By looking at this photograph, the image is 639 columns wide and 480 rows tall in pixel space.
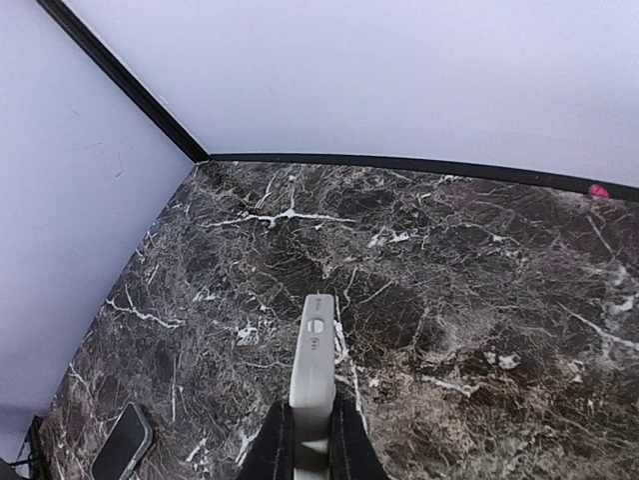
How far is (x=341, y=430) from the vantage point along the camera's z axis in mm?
74

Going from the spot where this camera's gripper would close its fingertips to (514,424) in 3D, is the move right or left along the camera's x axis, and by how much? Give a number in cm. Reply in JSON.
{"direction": "right", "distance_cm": 14.3}

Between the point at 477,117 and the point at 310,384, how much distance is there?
0.313 meters

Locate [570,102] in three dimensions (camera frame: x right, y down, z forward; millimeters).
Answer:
(223, -118, 218)

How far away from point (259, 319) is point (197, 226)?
0.812 ft

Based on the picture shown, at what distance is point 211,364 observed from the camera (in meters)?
0.361

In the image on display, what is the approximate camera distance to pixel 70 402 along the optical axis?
47.5 cm

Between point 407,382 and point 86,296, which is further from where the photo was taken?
point 86,296

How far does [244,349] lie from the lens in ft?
1.150

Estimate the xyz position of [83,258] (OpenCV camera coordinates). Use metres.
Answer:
(-0.460, 0.035, 0.590)

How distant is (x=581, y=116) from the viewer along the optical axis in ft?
0.723

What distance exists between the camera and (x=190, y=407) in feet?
1.117

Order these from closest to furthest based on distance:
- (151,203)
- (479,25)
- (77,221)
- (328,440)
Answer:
(328,440), (479,25), (77,221), (151,203)

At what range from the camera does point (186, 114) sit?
0.618 meters

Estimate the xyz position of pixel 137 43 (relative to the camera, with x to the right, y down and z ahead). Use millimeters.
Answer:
(-298, -340, 472)

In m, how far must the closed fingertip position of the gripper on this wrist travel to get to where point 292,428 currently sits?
0.019

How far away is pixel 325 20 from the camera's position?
11.50 inches

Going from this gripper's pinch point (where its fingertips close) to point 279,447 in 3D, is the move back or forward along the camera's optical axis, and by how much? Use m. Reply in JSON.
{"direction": "back", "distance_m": 0.026}

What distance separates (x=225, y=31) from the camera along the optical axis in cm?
36.8

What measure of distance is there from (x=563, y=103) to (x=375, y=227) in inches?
8.84

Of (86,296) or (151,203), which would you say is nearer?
(86,296)

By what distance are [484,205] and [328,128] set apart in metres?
0.236

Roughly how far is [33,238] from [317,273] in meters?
0.561

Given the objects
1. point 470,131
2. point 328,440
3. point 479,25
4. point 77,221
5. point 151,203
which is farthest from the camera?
point 151,203

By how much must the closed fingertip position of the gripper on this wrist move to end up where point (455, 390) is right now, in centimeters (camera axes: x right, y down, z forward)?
(10.9, 6.0, 13.0)

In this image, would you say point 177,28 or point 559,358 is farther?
point 177,28

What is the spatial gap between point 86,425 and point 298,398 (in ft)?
1.813
